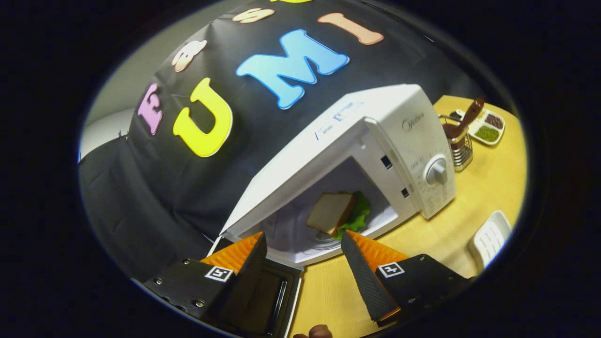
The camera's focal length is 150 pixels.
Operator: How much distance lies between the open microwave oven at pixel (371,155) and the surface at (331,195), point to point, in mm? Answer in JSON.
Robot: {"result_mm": 213}
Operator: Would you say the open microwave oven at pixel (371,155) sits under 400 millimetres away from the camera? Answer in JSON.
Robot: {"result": true}
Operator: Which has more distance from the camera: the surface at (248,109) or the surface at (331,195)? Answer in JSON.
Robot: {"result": "surface at (248,109)"}
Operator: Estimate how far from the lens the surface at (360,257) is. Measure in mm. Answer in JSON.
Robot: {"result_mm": 90}
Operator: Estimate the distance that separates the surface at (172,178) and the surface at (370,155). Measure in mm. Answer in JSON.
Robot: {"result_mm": 841}
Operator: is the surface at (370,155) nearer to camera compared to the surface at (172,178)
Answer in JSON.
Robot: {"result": true}
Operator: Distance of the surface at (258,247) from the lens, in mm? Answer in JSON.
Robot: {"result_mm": 120}
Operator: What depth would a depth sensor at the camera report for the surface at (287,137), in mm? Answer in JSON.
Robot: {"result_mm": 508}
